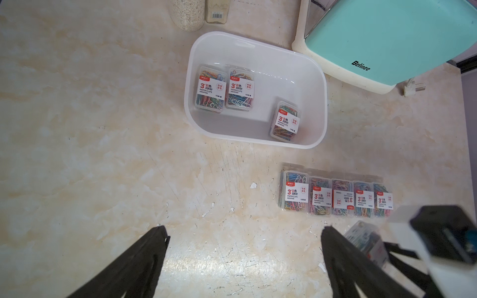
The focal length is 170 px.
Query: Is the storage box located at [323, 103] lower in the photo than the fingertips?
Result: no
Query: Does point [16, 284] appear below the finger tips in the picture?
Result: yes
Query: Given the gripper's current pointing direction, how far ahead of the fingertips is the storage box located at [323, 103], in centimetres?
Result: 23.7
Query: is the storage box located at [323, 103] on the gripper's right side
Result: yes
